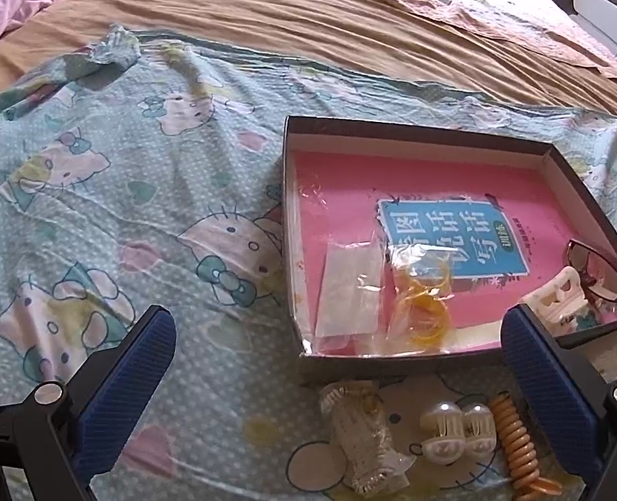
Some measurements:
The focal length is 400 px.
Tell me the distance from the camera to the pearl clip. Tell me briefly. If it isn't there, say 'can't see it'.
Somewhere near 19.0 cm.
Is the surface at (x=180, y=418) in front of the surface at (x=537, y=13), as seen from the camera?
yes
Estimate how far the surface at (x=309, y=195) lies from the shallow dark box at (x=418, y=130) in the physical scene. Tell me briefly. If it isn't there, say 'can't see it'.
That's roughly 12.9 cm.
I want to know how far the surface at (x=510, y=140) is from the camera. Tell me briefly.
Depth: 38.0 cm.
